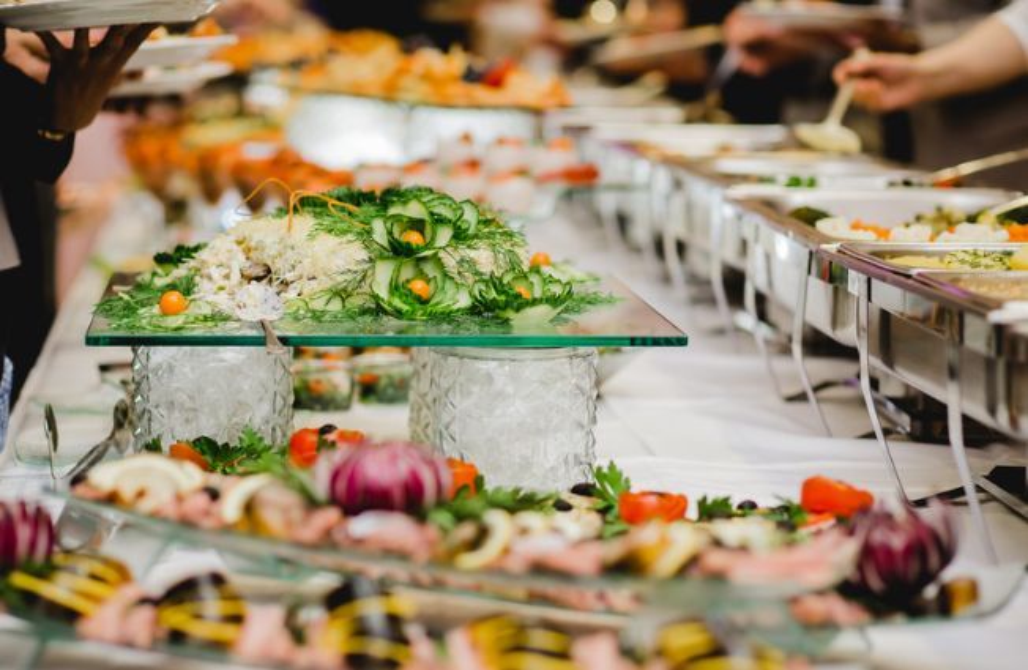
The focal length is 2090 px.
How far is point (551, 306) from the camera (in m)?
1.530
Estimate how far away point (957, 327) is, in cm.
140.2
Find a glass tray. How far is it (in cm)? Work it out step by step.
Location: (434, 574)
Edge pixels: (49, 492), (800, 593)
Apparent size = √((800 - 49)² + (593 - 492)²) = 758 px
Real size ≈ 44.6 cm
Depth = focal length × real size / apparent size = 2090 × 44.6 / 758 = 123.0 cm
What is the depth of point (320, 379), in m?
1.880
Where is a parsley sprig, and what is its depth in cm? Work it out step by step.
Location: (486, 503)
Edge pixels: (426, 514), (555, 495)
Apparent size = √((555 - 426)² + (514 - 495)²) = 130 px
Real size ≈ 8.5 cm
Depth = focal length × real size / apparent size = 2090 × 8.5 / 130 = 136.7 cm
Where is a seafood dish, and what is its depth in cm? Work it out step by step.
Location: (533, 521)
Edge pixels: (79, 483), (943, 565)
Apparent size = √((943 - 79)² + (565 - 483)²) = 868 px
Real size ≈ 54.8 cm
Depth = focal length × real size / apparent size = 2090 × 54.8 / 868 = 131.9 cm
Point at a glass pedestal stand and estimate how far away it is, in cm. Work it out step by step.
Location: (510, 412)
Edge pixels: (412, 388), (592, 431)
Apparent size = √((592 - 412)² + (431 - 388)²) = 185 px
Real size ≈ 13.8 cm
Depth = focal length × real size / apparent size = 2090 × 13.8 / 185 = 155.9 cm
